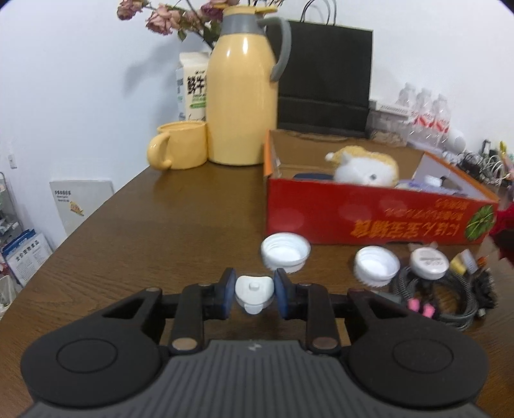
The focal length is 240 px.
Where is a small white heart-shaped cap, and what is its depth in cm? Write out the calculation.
Location: (254, 291)
Opposite edges: (253, 315), (255, 276)
Size in pixels = sqrt((255 - 253)^2 + (315 - 276)^2) = 39 px
Actual size ≈ 2.1 cm
Distance from the camera = focal length * actual size / size in pixels = 240 * 2.1 / 39 = 12.9 cm
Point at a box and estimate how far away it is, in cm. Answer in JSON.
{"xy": [369, 219], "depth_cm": 21.8}
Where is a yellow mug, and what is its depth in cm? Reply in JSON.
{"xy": [180, 145], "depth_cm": 40.2}
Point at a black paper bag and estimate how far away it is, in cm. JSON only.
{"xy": [324, 80], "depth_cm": 47.7}
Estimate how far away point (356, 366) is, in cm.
4.8
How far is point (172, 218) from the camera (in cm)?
28.0
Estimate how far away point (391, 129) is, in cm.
49.8
